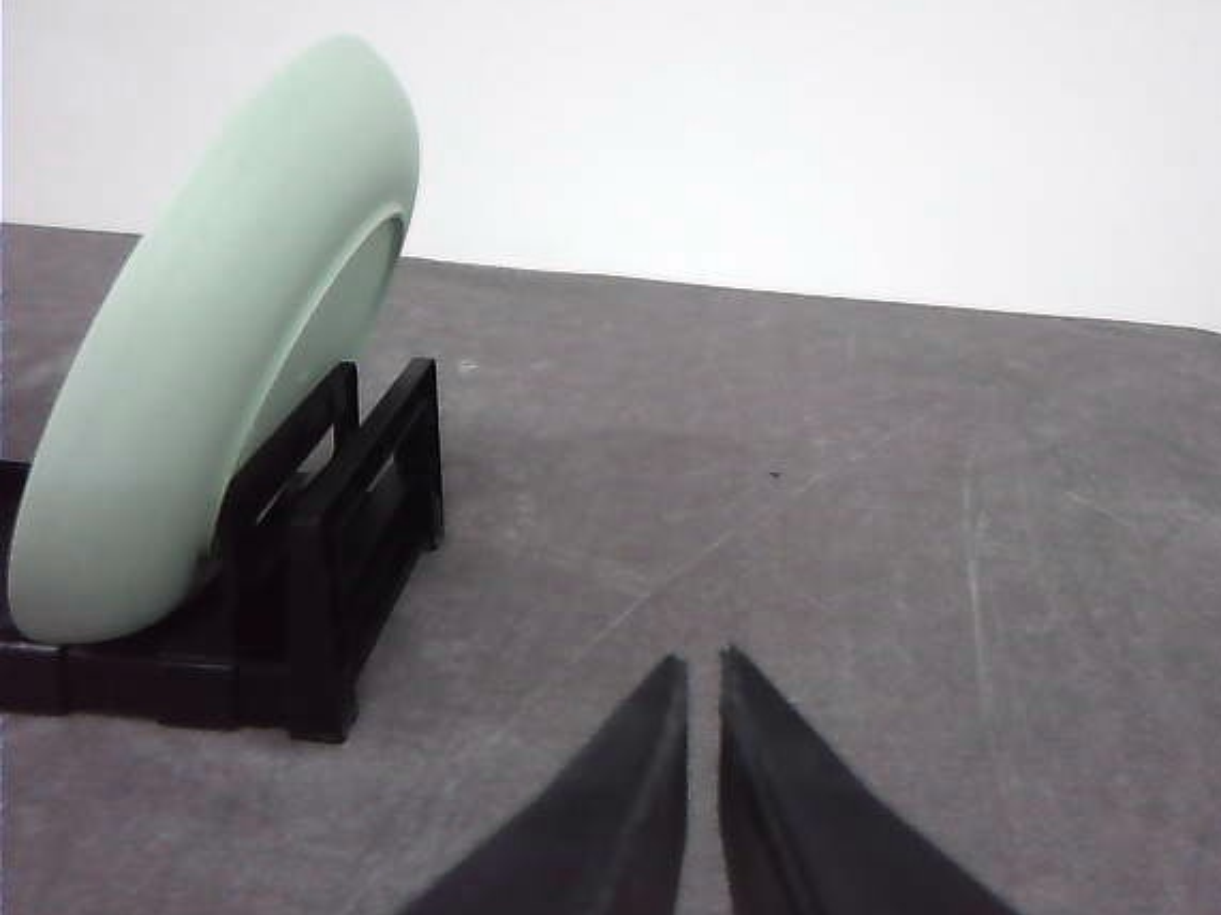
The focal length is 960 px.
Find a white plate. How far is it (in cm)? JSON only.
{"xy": [253, 287], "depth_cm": 22.6}
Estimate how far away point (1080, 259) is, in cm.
72.3
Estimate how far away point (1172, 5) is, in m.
0.643
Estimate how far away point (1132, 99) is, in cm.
67.1
